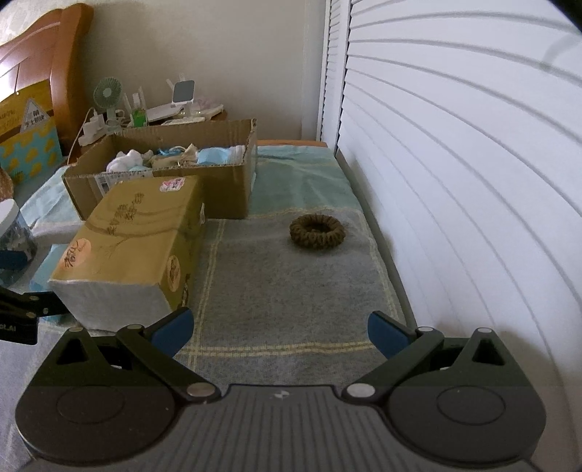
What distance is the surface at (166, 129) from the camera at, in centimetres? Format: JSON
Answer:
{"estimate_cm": 32.5}
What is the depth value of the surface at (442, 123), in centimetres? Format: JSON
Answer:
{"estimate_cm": 15.0}
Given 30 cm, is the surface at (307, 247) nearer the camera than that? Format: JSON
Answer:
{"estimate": true}
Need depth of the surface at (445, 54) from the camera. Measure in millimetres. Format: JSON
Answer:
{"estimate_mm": 124}
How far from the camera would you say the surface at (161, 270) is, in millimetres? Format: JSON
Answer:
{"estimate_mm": 146}
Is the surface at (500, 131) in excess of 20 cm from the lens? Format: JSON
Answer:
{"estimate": false}
